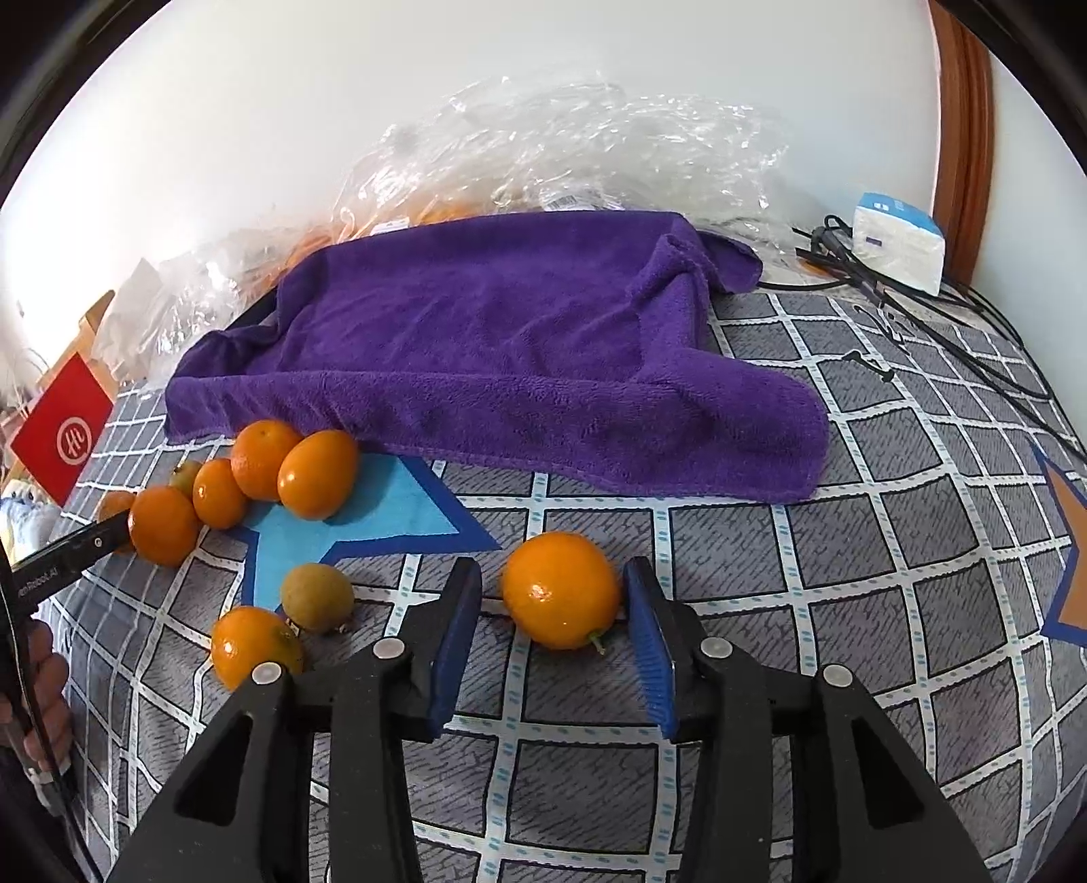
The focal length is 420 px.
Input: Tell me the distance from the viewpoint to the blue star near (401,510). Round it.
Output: 0.15 m.
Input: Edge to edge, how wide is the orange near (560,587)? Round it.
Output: 0.03 m.
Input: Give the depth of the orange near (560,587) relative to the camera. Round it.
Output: 0.10 m.
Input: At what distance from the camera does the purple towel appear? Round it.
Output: 0.20 m.
